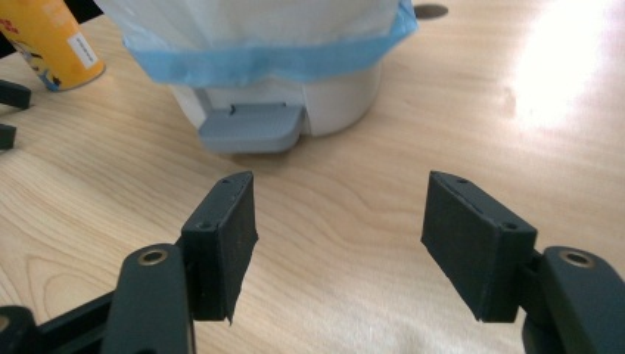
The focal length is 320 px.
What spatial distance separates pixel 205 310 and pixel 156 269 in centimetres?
1.7

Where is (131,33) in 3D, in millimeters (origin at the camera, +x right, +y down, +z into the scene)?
(-105, -84, 185)

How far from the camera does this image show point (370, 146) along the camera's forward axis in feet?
0.73

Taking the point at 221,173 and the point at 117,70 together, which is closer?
the point at 221,173

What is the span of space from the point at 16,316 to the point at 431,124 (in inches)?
9.08

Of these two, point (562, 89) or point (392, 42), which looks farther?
point (562, 89)

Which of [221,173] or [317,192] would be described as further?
[221,173]

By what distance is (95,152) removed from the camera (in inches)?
10.46

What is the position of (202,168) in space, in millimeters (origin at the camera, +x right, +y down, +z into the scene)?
(-79, -6, 231)

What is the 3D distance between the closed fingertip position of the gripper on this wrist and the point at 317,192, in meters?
0.09

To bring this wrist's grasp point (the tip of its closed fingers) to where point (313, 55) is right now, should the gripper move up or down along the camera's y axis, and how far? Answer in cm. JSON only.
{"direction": "up", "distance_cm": 7.4}

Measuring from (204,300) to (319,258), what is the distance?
0.338 feet

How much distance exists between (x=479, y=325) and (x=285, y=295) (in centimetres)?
8.8

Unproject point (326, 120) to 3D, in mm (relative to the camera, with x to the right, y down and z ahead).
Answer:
(10, -39, 224)

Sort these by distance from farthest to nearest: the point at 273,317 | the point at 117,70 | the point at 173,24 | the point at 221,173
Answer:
the point at 117,70
the point at 221,173
the point at 173,24
the point at 273,317

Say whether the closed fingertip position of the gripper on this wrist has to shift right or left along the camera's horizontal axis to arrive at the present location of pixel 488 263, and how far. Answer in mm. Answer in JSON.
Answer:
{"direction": "right", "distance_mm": 30}

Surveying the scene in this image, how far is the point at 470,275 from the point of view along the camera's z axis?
0.249ft

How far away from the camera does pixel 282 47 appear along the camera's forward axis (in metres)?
0.18

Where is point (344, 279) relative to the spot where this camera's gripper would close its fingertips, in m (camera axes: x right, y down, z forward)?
(0.007, 0.044, 0.046)

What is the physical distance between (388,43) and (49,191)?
26.4cm

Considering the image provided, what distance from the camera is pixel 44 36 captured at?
32.5 centimetres

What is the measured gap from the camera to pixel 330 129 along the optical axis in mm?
231

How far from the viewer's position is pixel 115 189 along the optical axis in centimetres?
22.9

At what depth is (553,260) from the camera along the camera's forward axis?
6.2 centimetres

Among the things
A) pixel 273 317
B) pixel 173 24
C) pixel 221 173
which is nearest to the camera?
pixel 273 317

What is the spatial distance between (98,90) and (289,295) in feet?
1.09

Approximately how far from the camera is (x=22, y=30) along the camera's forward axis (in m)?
0.32
